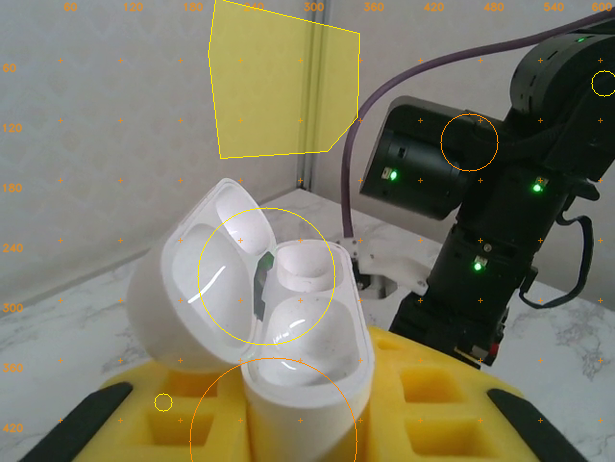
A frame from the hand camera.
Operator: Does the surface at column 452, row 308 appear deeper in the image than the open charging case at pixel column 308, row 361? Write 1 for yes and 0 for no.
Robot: 1
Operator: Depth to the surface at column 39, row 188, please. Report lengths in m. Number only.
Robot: 0.481
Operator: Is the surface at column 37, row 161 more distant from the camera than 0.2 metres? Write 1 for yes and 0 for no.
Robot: 1
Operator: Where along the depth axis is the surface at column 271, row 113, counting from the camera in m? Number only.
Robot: 0.785
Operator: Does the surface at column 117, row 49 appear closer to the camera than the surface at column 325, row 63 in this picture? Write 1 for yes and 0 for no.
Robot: 1
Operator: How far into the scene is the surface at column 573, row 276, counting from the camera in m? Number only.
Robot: 0.659
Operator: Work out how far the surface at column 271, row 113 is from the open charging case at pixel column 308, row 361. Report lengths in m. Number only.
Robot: 0.770
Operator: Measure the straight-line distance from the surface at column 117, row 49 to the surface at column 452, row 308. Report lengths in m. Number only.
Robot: 0.510
